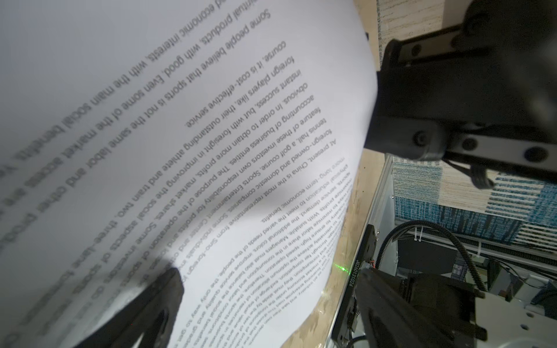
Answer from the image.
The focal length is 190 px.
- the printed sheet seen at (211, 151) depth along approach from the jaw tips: 23 millimeters
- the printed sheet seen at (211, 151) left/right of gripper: left
